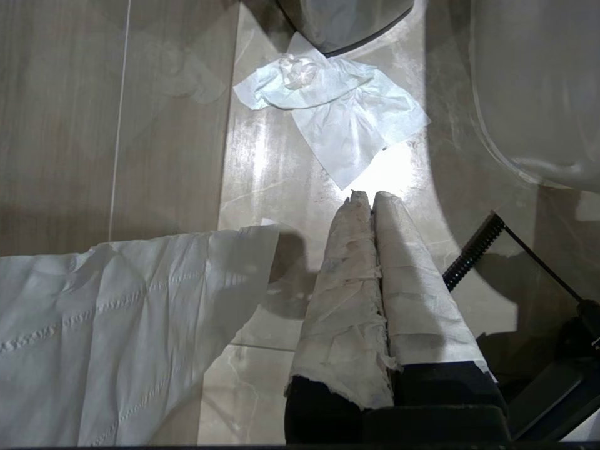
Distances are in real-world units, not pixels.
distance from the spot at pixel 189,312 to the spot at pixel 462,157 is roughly 46.7 cm
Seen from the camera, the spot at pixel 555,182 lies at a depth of 53.4 cm.
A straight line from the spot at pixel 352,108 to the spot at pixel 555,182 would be 30.0 cm long.
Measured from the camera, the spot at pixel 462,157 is 56.4 cm away.
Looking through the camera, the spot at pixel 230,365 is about 60.9 cm away.
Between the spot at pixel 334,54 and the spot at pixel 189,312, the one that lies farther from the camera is the spot at pixel 334,54.
